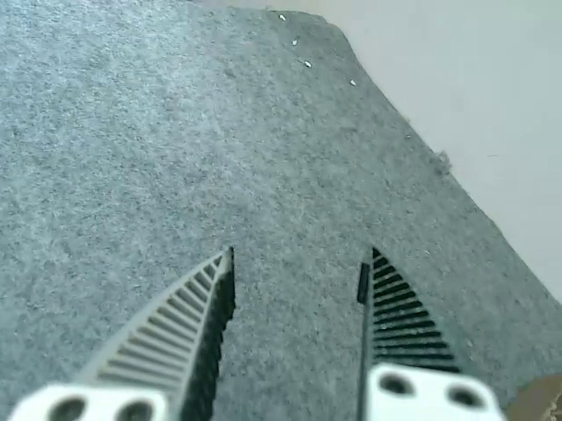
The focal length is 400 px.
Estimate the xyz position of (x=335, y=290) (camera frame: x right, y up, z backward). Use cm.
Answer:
(4.3, -5.9, -30.2)

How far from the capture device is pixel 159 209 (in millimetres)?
275

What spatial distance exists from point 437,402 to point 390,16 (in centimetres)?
53.0

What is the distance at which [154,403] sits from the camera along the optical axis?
2.81 inches

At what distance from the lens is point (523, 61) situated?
1.342 ft

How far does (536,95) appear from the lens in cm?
40.7

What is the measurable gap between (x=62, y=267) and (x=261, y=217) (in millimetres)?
142

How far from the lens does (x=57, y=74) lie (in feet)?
0.99

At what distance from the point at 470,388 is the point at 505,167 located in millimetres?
433

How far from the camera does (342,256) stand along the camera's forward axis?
32.6 cm

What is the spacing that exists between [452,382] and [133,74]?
1.120 feet

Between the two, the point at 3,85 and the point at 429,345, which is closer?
the point at 429,345

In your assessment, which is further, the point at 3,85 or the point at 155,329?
the point at 3,85

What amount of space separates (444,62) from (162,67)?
321 mm

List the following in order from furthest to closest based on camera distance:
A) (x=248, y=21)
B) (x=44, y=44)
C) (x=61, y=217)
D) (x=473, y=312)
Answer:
(x=248, y=21) → (x=473, y=312) → (x=44, y=44) → (x=61, y=217)

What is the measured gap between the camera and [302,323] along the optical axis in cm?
27.3

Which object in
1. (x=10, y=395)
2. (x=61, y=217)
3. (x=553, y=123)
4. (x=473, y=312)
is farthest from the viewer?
(x=553, y=123)

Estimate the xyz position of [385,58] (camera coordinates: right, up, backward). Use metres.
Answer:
(0.138, 0.204, -0.522)

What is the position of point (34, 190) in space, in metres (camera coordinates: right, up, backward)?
(-0.149, 0.014, -0.242)

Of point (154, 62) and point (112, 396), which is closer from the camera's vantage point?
point (112, 396)

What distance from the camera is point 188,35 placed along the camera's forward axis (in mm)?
409

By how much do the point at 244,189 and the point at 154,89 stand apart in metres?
0.12

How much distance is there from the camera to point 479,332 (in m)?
0.34
